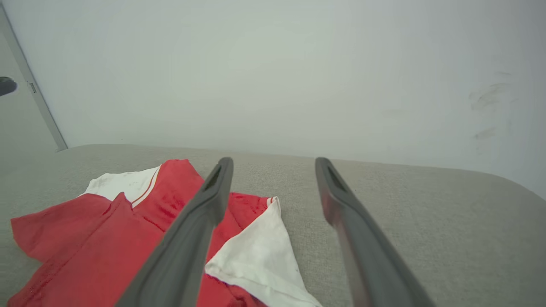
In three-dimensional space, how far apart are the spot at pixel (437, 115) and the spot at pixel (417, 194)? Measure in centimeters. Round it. 29 cm
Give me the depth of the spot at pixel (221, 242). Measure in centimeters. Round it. 21 cm
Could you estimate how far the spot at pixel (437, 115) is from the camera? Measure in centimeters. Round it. 49 cm
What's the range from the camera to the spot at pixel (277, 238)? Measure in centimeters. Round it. 22 cm
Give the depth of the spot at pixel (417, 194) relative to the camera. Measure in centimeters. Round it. 32 cm
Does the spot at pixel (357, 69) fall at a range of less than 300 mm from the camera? no
